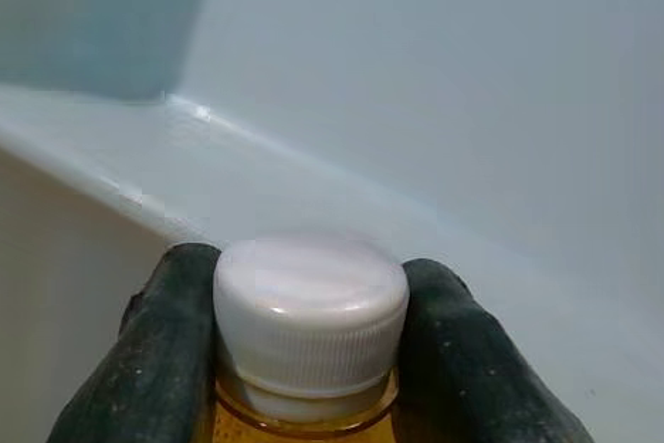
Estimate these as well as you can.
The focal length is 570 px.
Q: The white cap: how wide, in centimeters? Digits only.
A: 2.5
